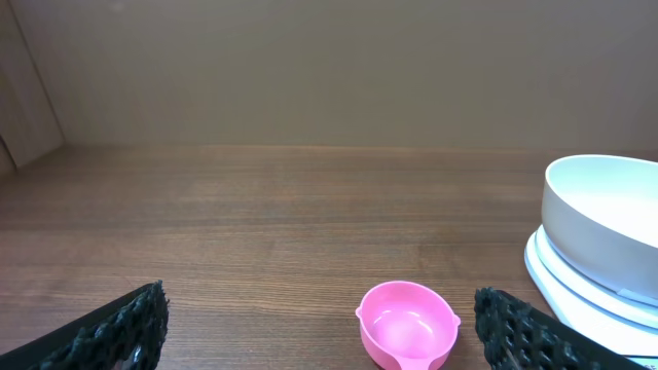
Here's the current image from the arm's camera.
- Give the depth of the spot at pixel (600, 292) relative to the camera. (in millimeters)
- 266 mm from the camera.
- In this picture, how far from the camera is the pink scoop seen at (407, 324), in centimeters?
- Its depth is about 27.6 cm.
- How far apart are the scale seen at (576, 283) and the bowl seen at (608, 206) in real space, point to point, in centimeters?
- Around 11.5 cm, point to point.
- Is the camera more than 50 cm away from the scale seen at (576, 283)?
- No.
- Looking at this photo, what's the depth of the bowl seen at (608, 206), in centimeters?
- 33.9 cm or so.
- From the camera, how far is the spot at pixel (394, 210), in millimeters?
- Estimated at 431 mm.
